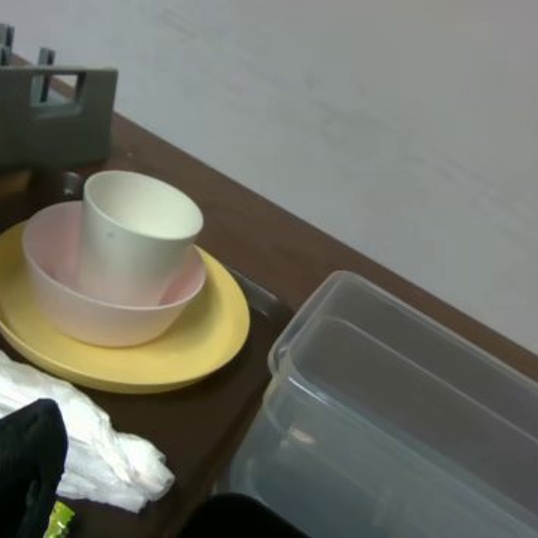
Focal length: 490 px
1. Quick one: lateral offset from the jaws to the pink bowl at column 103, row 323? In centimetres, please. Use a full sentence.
The off-center distance of the pink bowl at column 103, row 323 from the gripper centerline is 11.8 cm to the left.
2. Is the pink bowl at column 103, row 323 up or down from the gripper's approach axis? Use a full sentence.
In the gripper's own frame, pointing straight at the pink bowl at column 103, row 323 requires the gripper to move down.
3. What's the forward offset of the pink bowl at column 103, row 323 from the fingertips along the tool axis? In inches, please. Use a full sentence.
Only counting the approach direction, the pink bowl at column 103, row 323 is forward of the fingertip plane by 7.0 in.
